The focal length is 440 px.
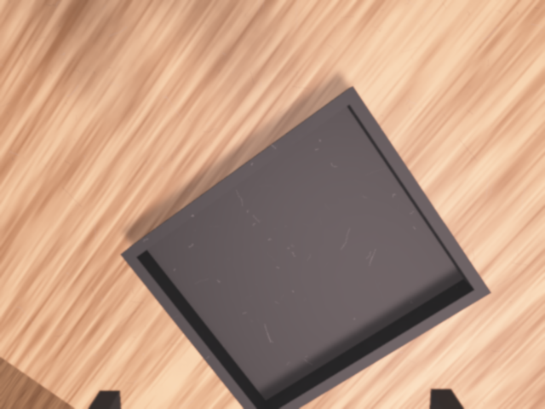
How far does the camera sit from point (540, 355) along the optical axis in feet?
0.954

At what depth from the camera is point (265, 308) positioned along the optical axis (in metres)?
0.291

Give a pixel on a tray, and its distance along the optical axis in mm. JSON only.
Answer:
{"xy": [307, 262], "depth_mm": 283}

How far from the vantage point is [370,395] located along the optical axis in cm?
30.3

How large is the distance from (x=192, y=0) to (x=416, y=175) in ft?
0.556

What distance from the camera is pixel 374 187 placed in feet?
0.890

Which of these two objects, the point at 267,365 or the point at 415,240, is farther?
the point at 267,365

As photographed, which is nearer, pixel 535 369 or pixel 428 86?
pixel 428 86

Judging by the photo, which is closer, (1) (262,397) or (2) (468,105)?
(2) (468,105)

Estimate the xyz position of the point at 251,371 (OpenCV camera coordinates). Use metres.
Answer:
(-0.014, 0.112, 0.300)

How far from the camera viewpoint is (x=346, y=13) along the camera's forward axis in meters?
0.255

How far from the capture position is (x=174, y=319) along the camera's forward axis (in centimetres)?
27.6

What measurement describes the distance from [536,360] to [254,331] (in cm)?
18.7

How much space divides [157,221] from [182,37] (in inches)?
4.49

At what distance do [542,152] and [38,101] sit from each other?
307mm

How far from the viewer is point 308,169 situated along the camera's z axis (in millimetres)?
271

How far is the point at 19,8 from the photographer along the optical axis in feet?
0.866

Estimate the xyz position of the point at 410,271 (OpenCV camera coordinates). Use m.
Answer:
(0.087, 0.042, 0.281)
